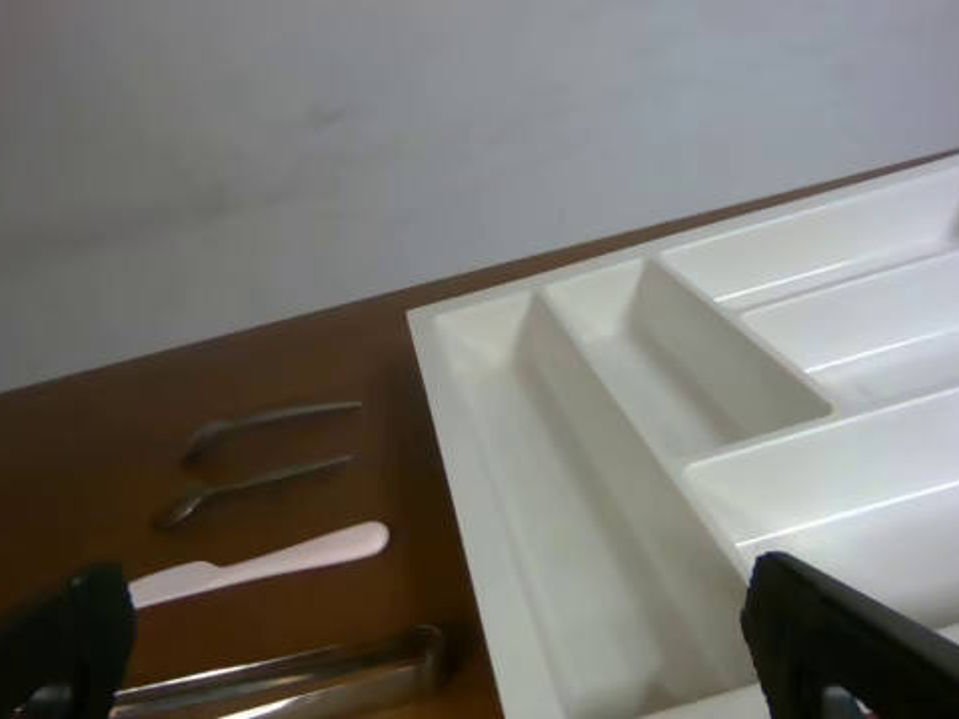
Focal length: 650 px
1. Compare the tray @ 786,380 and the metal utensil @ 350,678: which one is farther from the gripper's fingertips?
the tray
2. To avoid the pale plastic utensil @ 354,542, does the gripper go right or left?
right
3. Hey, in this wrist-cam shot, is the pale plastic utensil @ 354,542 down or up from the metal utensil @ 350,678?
up
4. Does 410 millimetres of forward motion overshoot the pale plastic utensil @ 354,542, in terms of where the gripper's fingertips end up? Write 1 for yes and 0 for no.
1
